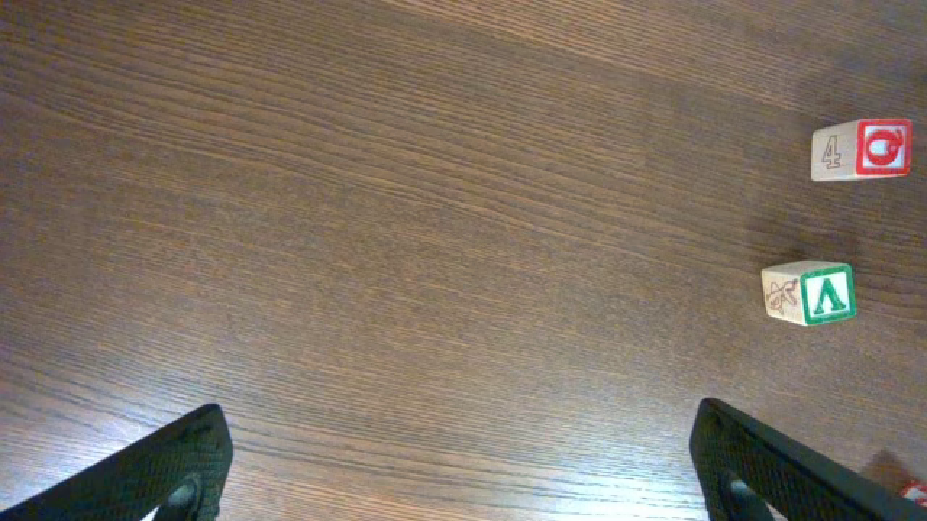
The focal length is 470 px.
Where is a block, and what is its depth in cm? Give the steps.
Pixel: (861, 149)
Edges: (861, 119), (861, 178)
Apparent size = 178 - 119 = 59 px
True size ≈ 3.1 cm
Depth = focal length · true size / apparent size = 470 · 3.1 / 59 = 24.7 cm
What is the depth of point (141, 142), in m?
0.259
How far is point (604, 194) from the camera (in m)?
0.275
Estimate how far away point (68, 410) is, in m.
0.265
